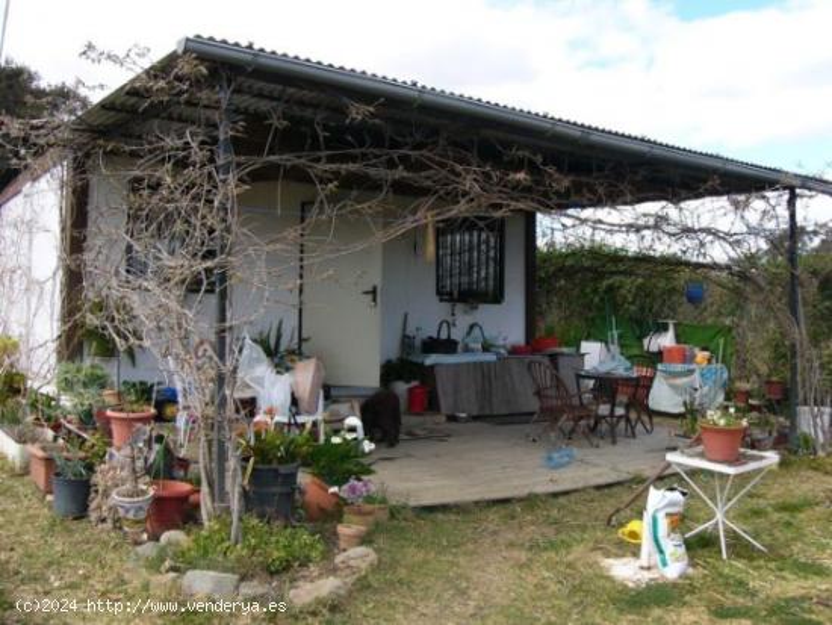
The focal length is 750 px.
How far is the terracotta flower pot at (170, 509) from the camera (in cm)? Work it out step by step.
Endpoints: (158, 480), (158, 537)
Real size ≈ 33.5 cm
Apparent size = 537 - 480 = 57 px
Depth = focal length · real size / apparent size = 750 · 33.5 / 57 = 440.8 cm
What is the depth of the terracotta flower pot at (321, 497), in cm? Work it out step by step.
Endpoints: (313, 475), (313, 520)
Real size ≈ 28.2 cm
Apparent size = 520 - 475 = 45 px
Depth = focal length · real size / apparent size = 750 · 28.2 / 45 = 470.0 cm
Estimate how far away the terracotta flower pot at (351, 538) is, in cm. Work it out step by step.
Endpoints: (335, 531), (367, 531)
Real size ≈ 17.9 cm
Apparent size = 367 - 335 = 32 px
Depth = focal length · real size / apparent size = 750 · 17.9 / 32 = 419.5 cm
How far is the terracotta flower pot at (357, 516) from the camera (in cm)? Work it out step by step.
Endpoints: (342, 516), (376, 516)
Real size ≈ 20.1 cm
Apparent size = 376 - 342 = 34 px
Depth = focal length · real size / apparent size = 750 · 20.1 / 34 = 443.4 cm
